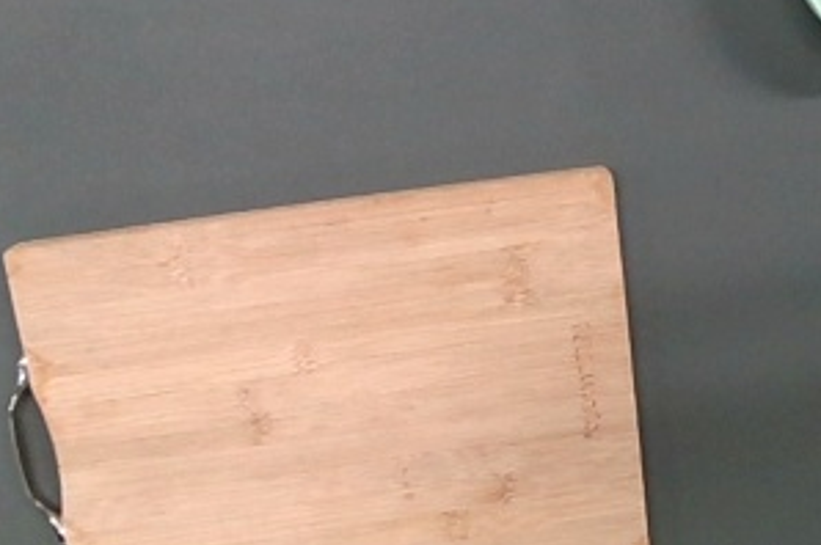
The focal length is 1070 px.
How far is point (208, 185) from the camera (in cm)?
58.1
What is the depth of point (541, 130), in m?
0.59
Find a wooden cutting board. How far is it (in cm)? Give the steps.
Pixel: (354, 403)
Endpoints: (53, 445), (629, 365)
Apparent span = √((629 - 53)² + (445 - 365)²) = 582 px
Actual span ≈ 32.5 cm
Depth = focal length · actual span / apparent span = 1070 · 32.5 / 582 = 59.8 cm
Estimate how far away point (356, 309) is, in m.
0.59
